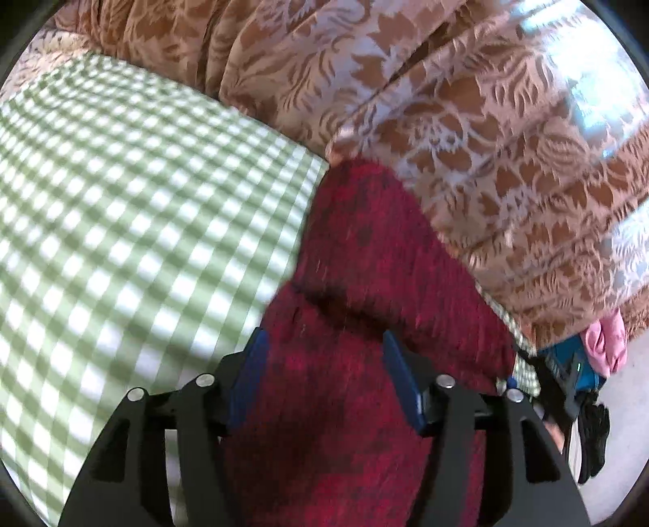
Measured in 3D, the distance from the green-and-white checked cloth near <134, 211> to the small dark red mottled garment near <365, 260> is 7 inches.
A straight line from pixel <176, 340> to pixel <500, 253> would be 21 inches long.
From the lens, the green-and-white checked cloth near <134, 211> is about 6 inches away.
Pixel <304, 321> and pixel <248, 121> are 11 inches apart.
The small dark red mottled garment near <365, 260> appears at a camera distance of 7 inches.
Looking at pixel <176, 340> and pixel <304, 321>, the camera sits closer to pixel <176, 340>.
